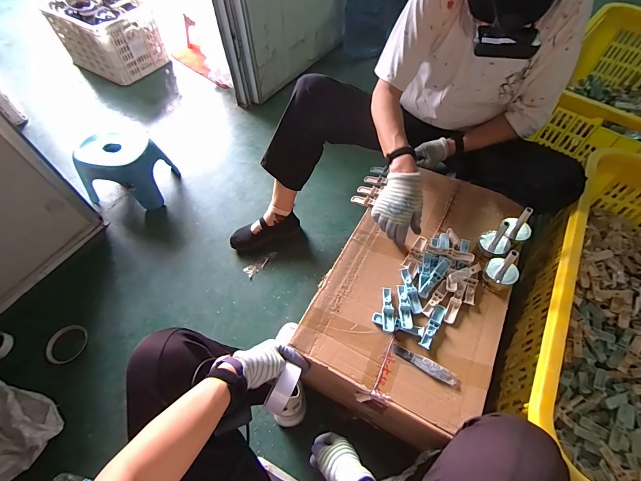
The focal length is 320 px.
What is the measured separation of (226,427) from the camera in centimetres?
50.5

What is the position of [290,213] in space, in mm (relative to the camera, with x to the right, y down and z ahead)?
(-102, -92, 1092)

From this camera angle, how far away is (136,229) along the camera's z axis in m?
1.091

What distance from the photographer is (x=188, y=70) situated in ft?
5.070

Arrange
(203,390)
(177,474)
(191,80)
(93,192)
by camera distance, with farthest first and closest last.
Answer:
(191,80) > (93,192) > (203,390) > (177,474)

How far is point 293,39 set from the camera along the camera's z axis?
1.429 m

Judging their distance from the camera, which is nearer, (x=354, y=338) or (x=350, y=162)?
(x=354, y=338)

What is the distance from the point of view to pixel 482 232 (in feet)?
2.306

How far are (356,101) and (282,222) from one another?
44.3 centimetres

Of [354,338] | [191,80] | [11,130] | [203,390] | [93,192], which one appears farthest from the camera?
[191,80]

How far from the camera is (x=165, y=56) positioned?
1.508 metres

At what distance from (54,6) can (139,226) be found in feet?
3.058

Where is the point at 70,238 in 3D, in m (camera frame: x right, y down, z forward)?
(-0.788, -0.006, 1.007)

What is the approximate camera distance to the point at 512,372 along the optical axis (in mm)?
716

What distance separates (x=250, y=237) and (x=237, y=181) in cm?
28.6

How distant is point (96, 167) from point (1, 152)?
321 millimetres

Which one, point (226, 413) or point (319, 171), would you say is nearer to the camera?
point (226, 413)

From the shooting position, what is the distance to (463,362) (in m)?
0.586

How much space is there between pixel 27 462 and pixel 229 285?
0.642 metres

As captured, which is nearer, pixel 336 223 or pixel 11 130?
pixel 11 130

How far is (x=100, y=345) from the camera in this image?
0.938 meters

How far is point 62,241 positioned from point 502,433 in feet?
3.979

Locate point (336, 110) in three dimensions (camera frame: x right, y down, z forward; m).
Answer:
(0.045, -0.373, 0.920)
